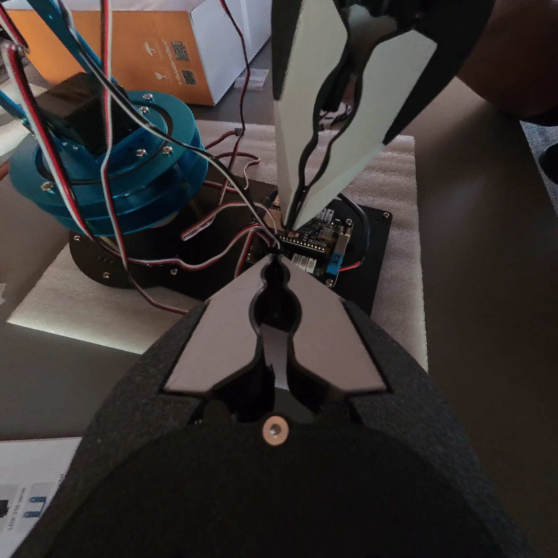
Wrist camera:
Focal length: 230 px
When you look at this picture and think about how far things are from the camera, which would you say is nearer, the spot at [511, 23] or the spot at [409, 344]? The spot at [409, 344]
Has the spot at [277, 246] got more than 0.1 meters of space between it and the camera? Yes
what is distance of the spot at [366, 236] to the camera 0.167 meters
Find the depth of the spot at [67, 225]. 0.158 meters
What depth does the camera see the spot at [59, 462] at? 0.145 meters
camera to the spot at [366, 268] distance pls 0.181 meters
